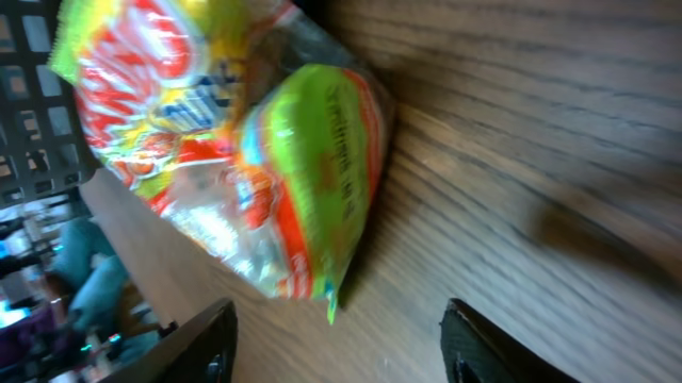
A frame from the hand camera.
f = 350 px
**Question:** Would moving the gripper 0.02 meters in its pointing direction leave it still before the Haribo bag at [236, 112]?
**Answer:** yes

**Question:** Relative to the hand, does the Haribo bag fall on the left or right?
**Answer:** left

